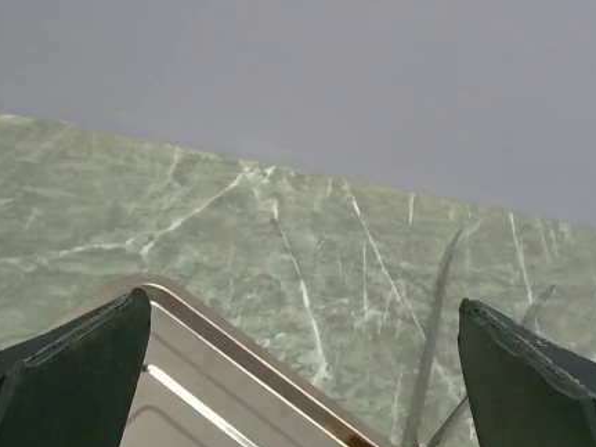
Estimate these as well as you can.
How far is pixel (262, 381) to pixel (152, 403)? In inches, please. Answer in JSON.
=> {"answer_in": 3.2}
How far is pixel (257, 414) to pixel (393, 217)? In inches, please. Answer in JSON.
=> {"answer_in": 11.9}
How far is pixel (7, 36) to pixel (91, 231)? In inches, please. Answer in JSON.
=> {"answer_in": 7.8}
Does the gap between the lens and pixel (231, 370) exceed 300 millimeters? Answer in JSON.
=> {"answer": true}
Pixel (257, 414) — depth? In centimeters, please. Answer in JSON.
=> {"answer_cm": 38.9}
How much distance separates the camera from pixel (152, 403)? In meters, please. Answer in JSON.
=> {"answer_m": 0.372}
